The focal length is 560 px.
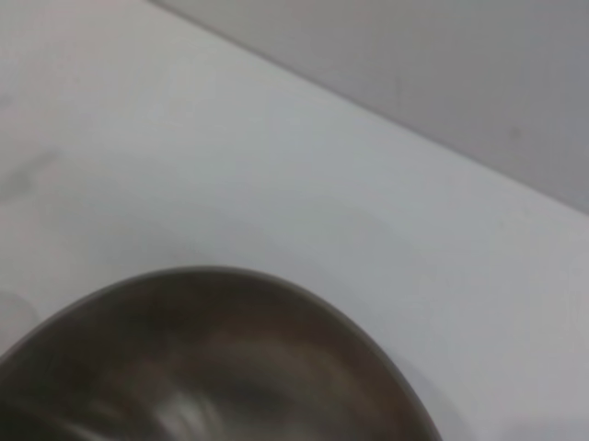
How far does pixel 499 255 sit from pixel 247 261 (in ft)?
0.543

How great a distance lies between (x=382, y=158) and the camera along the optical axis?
1.327 ft

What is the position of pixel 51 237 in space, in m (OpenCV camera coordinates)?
(-0.158, 0.010, 0.358)

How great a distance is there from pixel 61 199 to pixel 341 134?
0.663 feet

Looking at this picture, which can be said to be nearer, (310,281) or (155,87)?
(310,281)

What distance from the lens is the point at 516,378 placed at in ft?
1.060

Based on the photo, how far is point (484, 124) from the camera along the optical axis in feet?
1.211

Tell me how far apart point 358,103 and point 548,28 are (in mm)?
153

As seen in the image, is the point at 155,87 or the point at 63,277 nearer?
the point at 63,277

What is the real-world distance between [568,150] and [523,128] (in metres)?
0.030

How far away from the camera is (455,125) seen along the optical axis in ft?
1.259

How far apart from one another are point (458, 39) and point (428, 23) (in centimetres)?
2.1

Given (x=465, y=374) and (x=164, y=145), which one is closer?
(x=465, y=374)

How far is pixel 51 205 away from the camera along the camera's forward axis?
37.4 cm

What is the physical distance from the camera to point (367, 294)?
345 millimetres

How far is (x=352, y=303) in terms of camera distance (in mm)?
341

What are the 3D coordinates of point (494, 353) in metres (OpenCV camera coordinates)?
(0.115, 0.078, 0.332)

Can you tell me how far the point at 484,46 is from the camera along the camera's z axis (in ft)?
1.066

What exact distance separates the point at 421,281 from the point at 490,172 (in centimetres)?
10.6

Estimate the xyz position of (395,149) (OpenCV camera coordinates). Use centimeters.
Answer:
(7.0, -5.3, 41.0)

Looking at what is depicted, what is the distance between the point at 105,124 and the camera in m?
0.418
